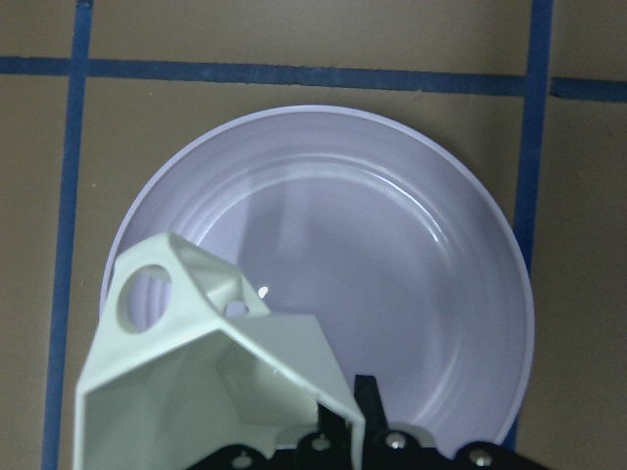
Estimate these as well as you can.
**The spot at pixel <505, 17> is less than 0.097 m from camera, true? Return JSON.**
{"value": false}

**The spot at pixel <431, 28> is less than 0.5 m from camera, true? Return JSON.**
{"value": true}

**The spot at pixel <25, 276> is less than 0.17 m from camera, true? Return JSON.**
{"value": false}

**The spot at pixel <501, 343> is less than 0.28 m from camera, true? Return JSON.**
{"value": true}

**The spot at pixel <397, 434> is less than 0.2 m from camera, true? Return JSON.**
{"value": true}

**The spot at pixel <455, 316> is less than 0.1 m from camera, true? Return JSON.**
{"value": false}

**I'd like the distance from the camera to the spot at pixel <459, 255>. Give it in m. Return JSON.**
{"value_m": 0.214}

